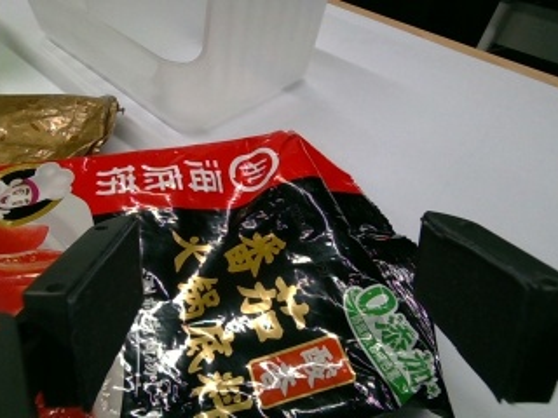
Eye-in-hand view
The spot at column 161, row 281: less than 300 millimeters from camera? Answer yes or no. Yes.
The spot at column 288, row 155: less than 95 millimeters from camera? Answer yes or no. No.
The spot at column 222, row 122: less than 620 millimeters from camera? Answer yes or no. Yes.
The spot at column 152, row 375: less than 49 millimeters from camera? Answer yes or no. No.
